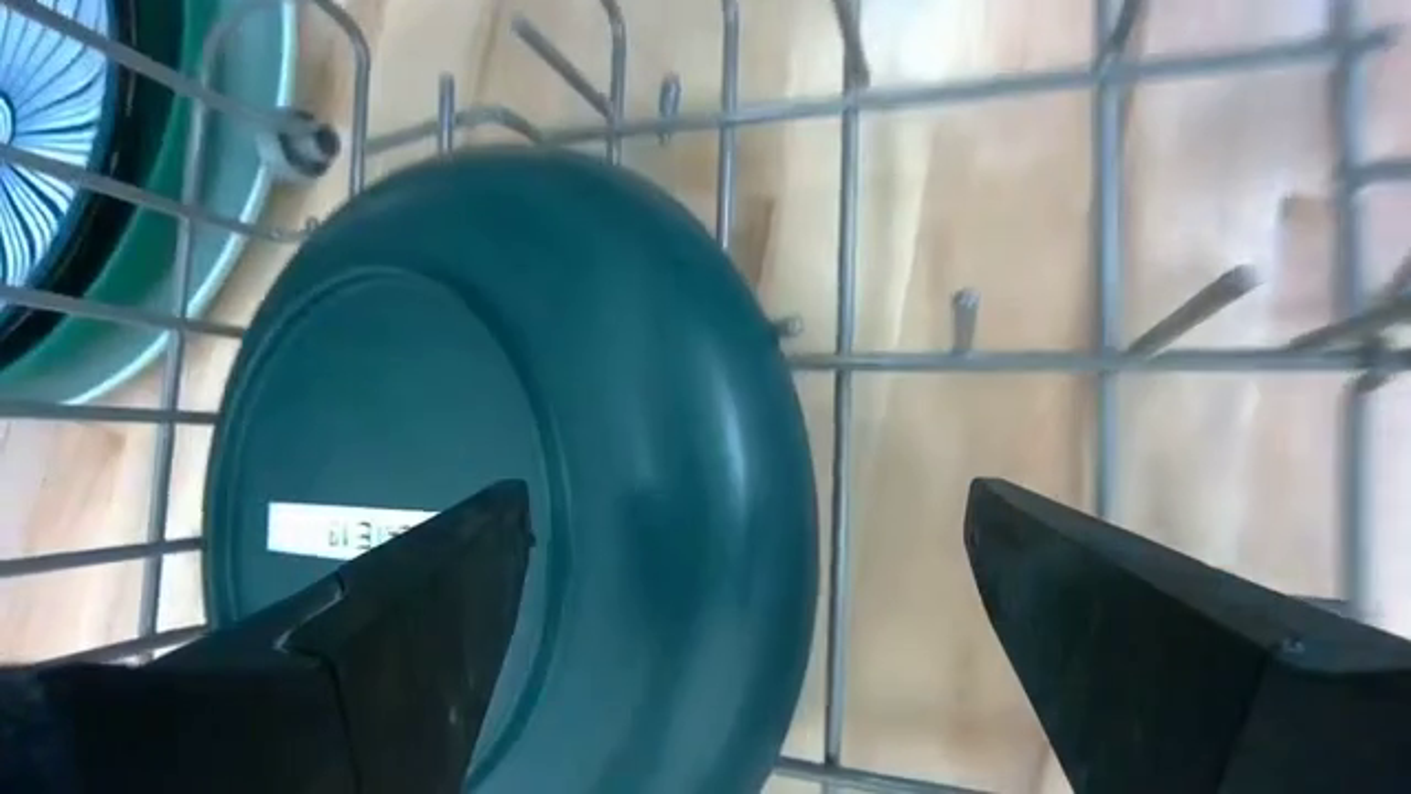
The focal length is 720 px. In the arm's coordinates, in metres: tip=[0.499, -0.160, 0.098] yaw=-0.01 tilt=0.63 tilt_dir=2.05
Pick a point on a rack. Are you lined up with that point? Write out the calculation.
Rack: pixel (1350, 349)
Spot straight below the gripper: (811, 516)
Error right in the picture ≈ 0.120 m
Error up in the picture ≈ 0.040 m
Picture right, in the arm's axes = (cos(yaw), sin(yaw)) = (cos(-0.01), sin(-0.01)) = (1.000, -0.010)
Picture up, in the arm's axes = (-sin(yaw), cos(yaw)) = (0.010, 1.000)
Move = error right × picture right + error up × picture up = 0.120 × (1.000, -0.010) + 0.040 × (0.010, 1.000) = (0.120, 0.039) m
New position = tip + move = (0.499, -0.160) + (0.120, 0.039) = (0.619, -0.121) m
Distance to move = √(0.120² + 0.039²) = 0.126 m
Lined up (within 0.02 m)? 0.126 ≥ 0.02, so no
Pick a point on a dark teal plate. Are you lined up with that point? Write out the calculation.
Dark teal plate: pixel (512, 329)
Spot straight below the gripper: (811, 516)
Error right in the picture ≈ -0.055 m
Error up in the picture ≈ 0.035 m
Picture right, in the arm's axes = (cos(yaw), sin(yaw)) = (cos(-0.01), sin(-0.01)) = (1.000, -0.010)
Picture up, in the arm's axes = (-sin(yaw), cos(yaw)) = (0.010, 1.000)
Move = error right × picture right + error up × picture up = -0.055 × (1.000, -0.010) + 0.035 × (0.010, 1.000) = (-0.055, 0.036) m
New position = tip + move = (0.499, -0.160) + (-0.055, 0.036) = (0.444, -0.124) m
Distance to move = √((-0.055)² + 0.036²) = 0.066 m
Lined up (within 0.02 m)? 0.066 ≥ 0.02, so no
